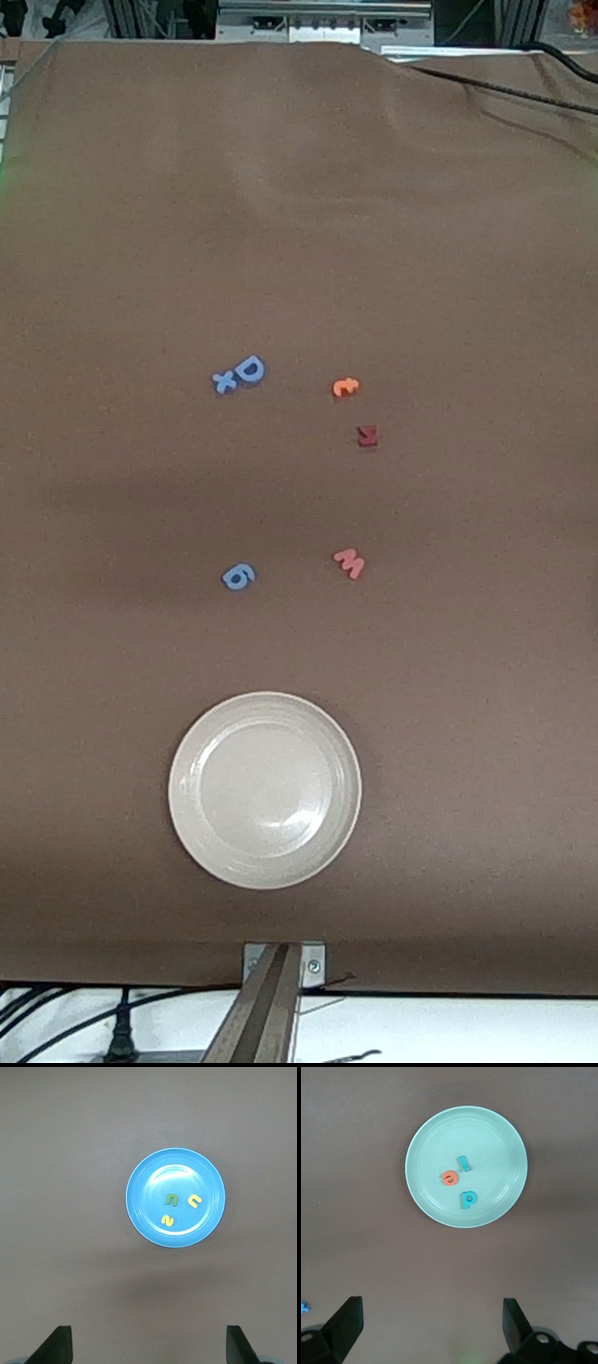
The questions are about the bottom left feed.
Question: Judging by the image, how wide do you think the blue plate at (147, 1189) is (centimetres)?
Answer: It measures about 19.8 cm.

